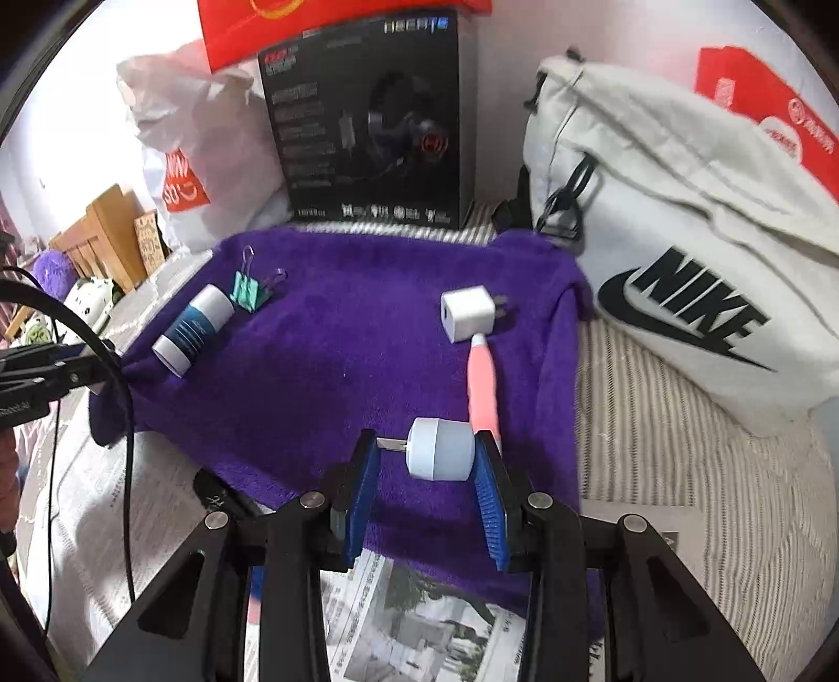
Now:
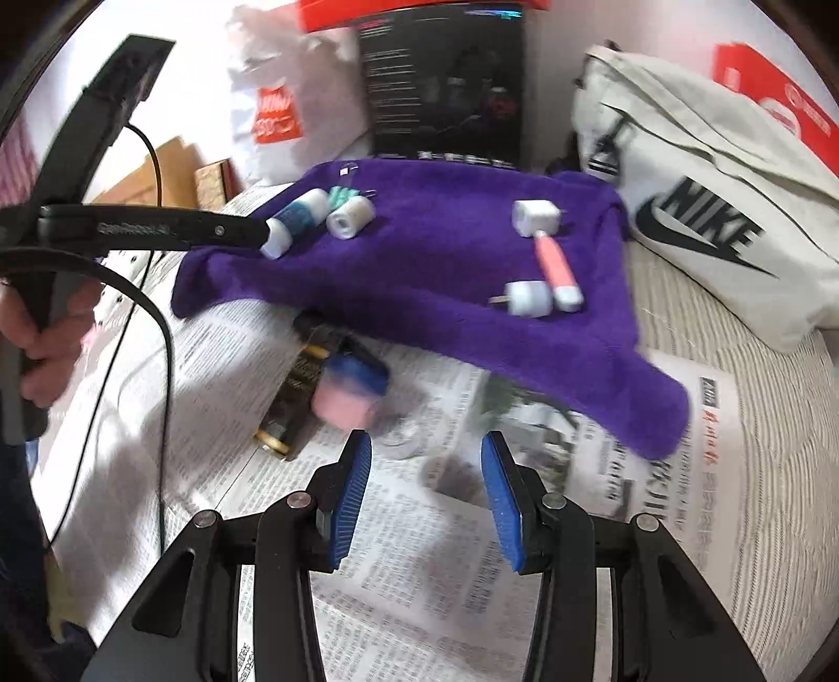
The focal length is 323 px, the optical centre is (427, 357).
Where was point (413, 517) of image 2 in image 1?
out of view
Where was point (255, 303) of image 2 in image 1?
[162, 441]
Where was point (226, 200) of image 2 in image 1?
[165, 252]
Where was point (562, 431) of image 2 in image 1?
[474, 626]
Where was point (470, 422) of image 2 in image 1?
[373, 616]
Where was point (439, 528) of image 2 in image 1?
out of view
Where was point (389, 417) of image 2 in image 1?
hidden
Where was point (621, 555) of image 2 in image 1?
on the gripper
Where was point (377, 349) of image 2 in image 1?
hidden
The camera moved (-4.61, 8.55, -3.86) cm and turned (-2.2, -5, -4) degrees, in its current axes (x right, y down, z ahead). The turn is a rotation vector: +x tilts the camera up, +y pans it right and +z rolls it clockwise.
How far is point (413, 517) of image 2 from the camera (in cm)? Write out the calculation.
Match in image 1: out of view, so can't triangulate
Depth by eye ≈ 13.4 cm
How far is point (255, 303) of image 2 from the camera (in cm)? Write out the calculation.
Match in image 1: (162, 441)
Lens distortion: too large to triangulate
Depth by eye ≈ 23.6 cm
